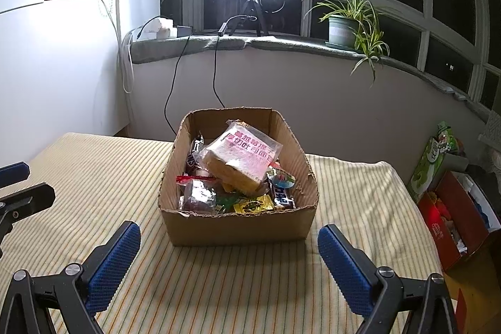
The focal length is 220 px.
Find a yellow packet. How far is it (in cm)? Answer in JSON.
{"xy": [258, 205], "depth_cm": 25.6}
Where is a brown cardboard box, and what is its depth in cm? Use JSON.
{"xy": [188, 229], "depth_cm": 21.1}
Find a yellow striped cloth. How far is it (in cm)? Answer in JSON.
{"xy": [246, 321], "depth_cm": 16.2}
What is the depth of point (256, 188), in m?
0.271
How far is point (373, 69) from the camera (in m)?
0.381
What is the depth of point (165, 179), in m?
0.243
